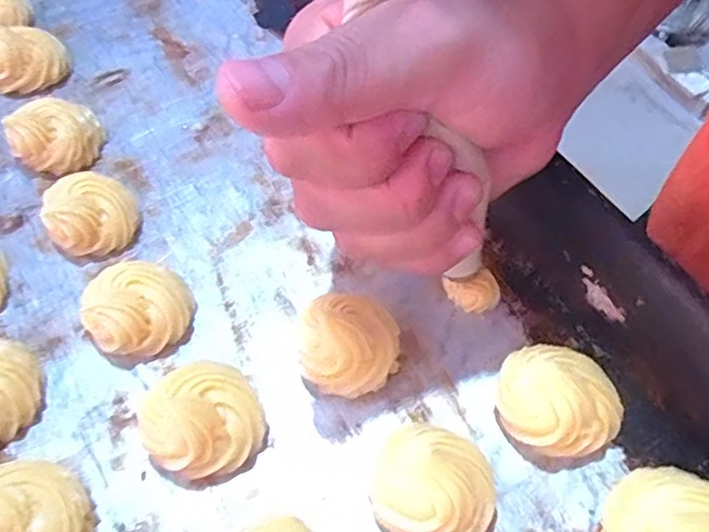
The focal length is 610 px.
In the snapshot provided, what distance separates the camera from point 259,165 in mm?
290

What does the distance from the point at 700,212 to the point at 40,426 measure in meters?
0.575

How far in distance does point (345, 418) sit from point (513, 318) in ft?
0.250

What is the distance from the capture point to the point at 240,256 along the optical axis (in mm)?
262

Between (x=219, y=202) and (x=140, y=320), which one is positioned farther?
(x=219, y=202)

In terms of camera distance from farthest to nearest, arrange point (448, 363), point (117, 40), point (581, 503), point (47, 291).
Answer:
point (117, 40)
point (47, 291)
point (448, 363)
point (581, 503)

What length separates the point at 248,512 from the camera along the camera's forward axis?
0.671 feet

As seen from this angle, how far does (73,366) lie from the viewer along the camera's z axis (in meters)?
0.237

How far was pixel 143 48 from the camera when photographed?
0.341 metres

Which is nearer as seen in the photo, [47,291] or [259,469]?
[259,469]

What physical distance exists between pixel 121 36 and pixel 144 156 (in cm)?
9.6

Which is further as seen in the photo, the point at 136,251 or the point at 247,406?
the point at 136,251

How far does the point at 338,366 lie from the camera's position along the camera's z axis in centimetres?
20.7

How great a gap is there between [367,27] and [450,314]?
0.125m

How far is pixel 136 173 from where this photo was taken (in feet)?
0.955

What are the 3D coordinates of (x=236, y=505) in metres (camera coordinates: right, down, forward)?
(-0.040, 0.081, 0.206)

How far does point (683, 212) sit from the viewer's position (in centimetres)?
60.5

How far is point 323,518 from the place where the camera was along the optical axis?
0.201m

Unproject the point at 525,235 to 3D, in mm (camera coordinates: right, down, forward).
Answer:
(68, -12, 245)

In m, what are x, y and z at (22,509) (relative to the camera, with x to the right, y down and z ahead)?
(-0.103, 0.075, 0.190)

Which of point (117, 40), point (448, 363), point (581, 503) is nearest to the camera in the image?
point (581, 503)

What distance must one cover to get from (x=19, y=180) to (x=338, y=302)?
0.178m

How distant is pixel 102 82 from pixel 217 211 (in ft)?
0.379
